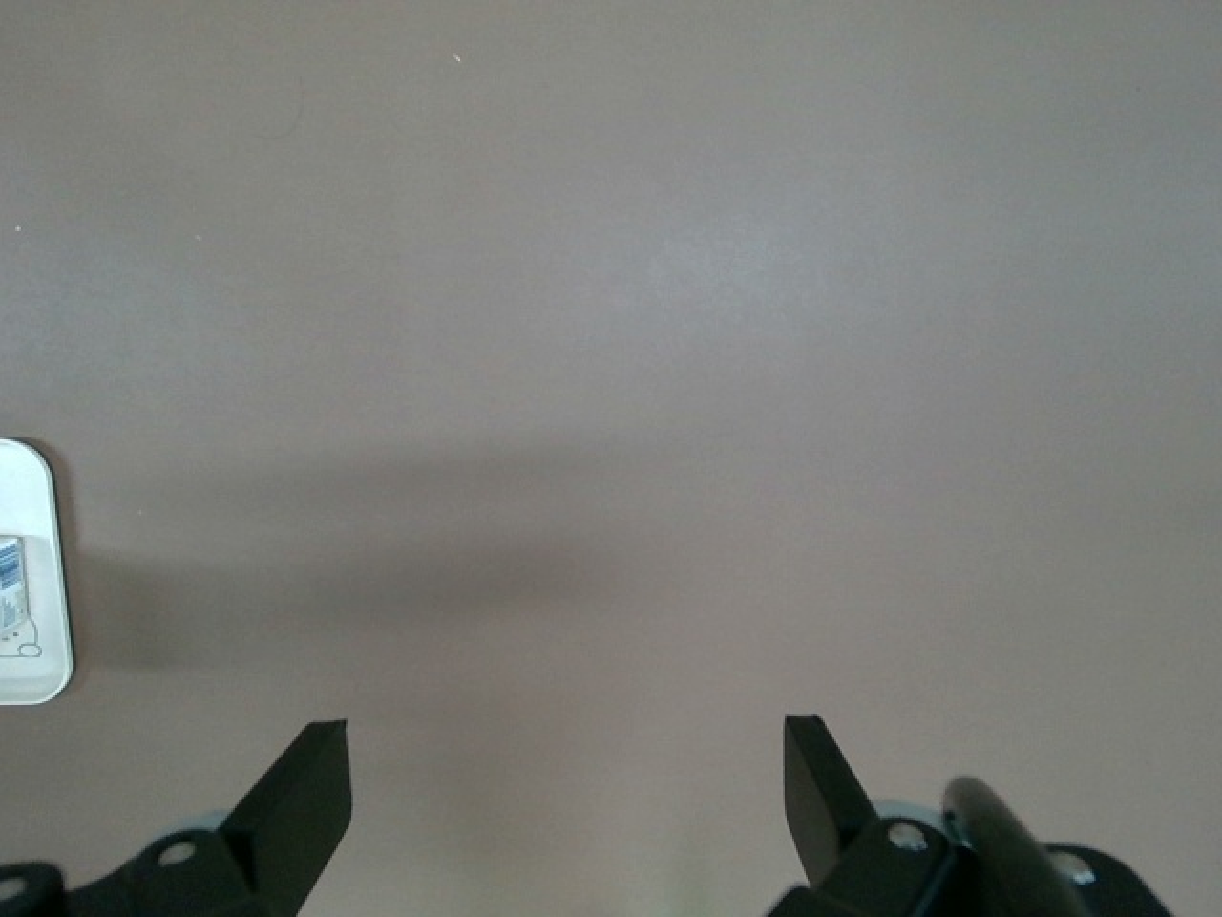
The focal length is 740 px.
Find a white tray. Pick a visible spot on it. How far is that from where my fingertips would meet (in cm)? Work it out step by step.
Where the fingertips would meet: pixel (567, 730), depth ≈ 16.4 cm
White tray: pixel (35, 650), depth ≈ 60.1 cm
Forward = object depth - fingertip depth = 60.1 - 16.4 = 43.7 cm
Right of the fingertips ≈ -46.6 cm
Down from the fingertips ≈ 9.6 cm
Straight-line distance = sqrt(forward^2 + right^2 + down^2) = sqrt(43.7^2 + (-46.6)^2 + 9.6^2) = 64.6 cm
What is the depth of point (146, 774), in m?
0.628
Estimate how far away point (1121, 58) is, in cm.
54.7
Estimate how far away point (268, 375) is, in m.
0.578
